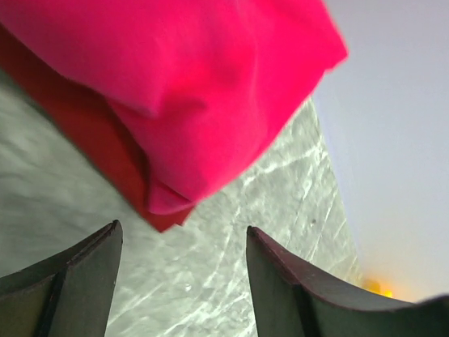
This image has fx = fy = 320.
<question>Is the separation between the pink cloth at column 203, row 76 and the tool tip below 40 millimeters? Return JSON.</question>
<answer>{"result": false}</answer>
